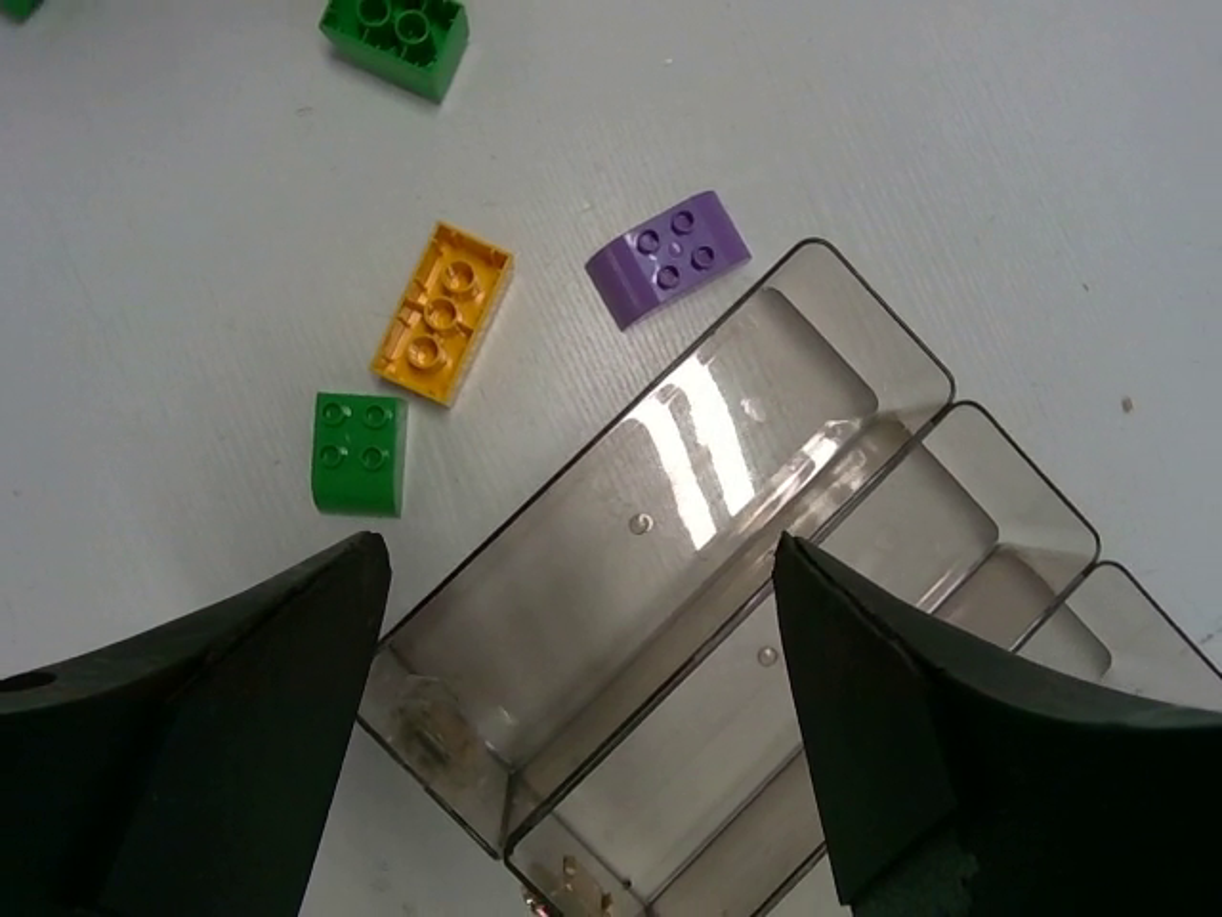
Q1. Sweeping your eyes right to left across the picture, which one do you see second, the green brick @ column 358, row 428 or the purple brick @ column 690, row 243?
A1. the green brick

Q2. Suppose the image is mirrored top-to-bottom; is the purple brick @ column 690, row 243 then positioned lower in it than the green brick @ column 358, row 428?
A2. yes

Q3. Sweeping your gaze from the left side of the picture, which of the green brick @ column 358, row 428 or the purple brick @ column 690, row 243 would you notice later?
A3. the purple brick

